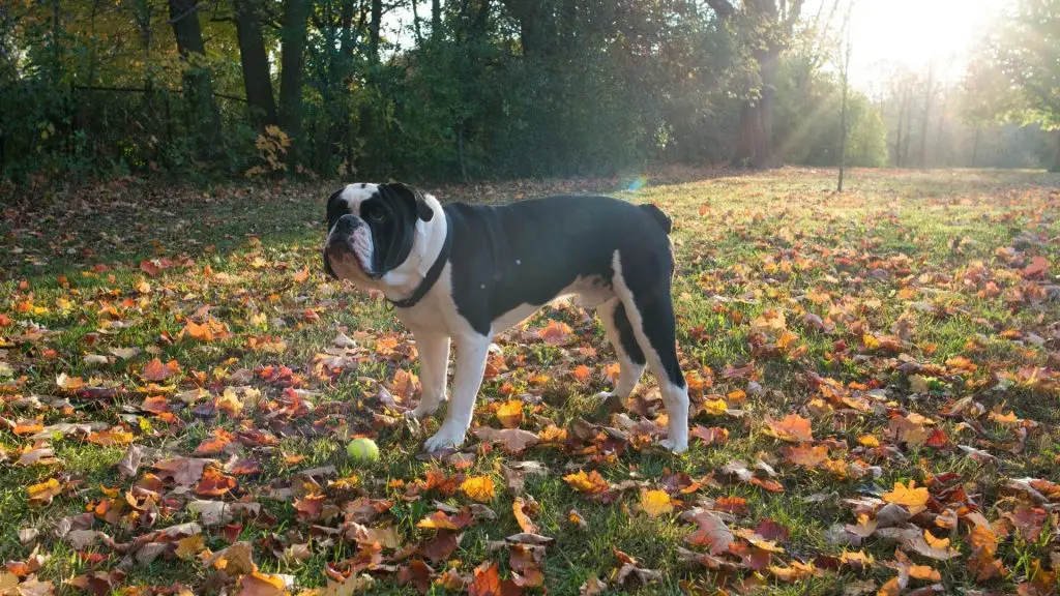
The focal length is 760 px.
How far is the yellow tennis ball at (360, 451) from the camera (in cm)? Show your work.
Edges: (345, 449), (379, 449)
Actual size ≈ 15.8 cm
Apparent size = 379 - 345 = 34 px
Distance from the camera = focal length · actual size / apparent size = 760 · 15.8 / 34 = 353.2 cm
